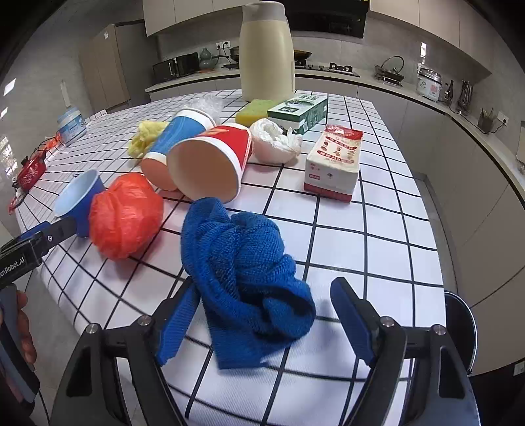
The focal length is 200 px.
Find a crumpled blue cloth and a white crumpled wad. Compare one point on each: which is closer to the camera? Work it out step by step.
Crumpled blue cloth: pixel (243, 262), depth ≈ 10.6 cm
White crumpled wad: pixel (276, 141), depth ≈ 21.1 cm
Compare the depths: 10.6 < 21.1
Answer: crumpled blue cloth
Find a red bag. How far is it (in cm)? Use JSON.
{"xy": [126, 216], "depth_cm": 12.3}
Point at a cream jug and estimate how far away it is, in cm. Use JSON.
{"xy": [266, 52], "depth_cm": 30.1}
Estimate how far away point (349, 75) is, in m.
1.145
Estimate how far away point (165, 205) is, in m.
0.195
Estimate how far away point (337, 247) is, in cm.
15.2
